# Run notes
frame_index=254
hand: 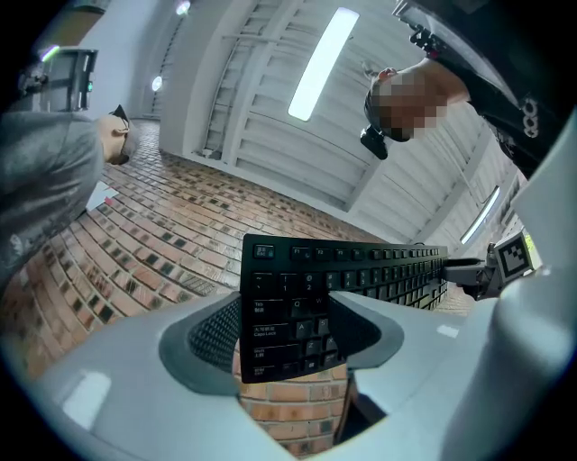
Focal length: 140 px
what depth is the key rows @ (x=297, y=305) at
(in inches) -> 3.6
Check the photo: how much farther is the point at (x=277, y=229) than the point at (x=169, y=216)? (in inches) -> 10.0
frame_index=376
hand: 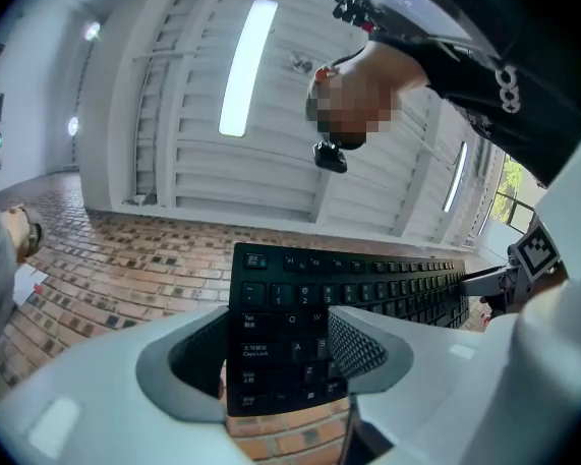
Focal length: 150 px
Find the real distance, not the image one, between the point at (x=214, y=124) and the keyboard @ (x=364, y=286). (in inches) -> 63.2
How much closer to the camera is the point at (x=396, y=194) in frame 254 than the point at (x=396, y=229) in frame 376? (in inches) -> 27.2
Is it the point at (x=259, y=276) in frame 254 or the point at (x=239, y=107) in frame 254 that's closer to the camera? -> point at (x=259, y=276) in frame 254
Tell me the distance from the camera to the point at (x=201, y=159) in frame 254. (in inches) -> 46.0
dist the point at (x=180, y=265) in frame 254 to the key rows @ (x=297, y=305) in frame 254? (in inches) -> 19.8
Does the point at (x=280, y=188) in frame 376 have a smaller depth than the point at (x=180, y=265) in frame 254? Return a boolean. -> False
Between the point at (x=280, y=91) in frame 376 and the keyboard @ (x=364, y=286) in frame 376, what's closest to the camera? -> keyboard @ (x=364, y=286) in frame 376
